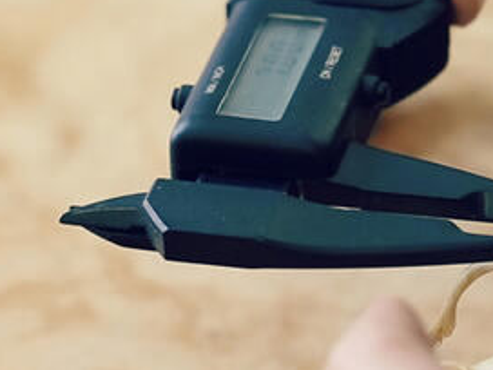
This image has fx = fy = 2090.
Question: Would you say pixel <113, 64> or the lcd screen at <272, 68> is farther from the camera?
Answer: pixel <113, 64>

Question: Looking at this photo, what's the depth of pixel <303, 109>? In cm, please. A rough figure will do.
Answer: ~35 centimetres

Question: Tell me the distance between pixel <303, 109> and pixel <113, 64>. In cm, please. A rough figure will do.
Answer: ~13 centimetres

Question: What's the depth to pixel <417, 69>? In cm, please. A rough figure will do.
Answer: ~39 centimetres

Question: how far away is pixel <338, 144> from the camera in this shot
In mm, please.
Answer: ~349 millimetres

